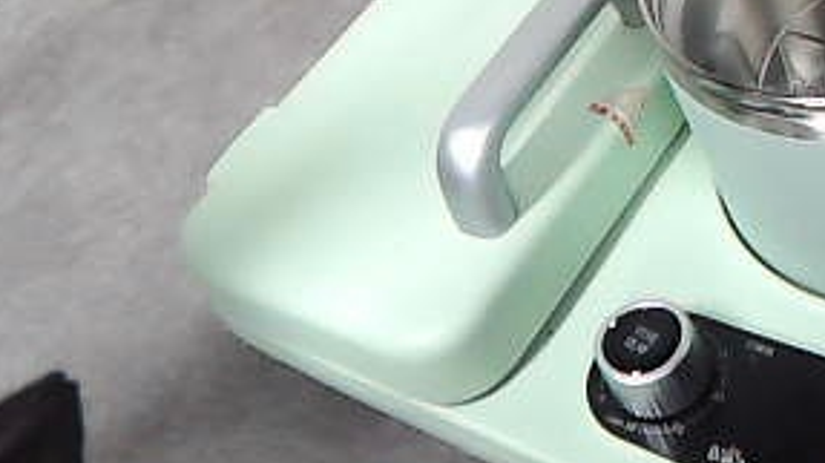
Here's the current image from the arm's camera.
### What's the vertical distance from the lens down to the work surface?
0.396 m.

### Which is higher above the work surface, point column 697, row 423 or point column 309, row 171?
Point column 309, row 171.

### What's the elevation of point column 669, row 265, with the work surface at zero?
0.056 m.

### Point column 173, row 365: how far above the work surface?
0.000 m.

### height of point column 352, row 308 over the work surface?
0.085 m.

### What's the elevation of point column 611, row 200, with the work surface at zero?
0.069 m.

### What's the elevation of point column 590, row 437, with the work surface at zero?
0.055 m.

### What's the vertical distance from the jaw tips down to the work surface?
0.299 m.

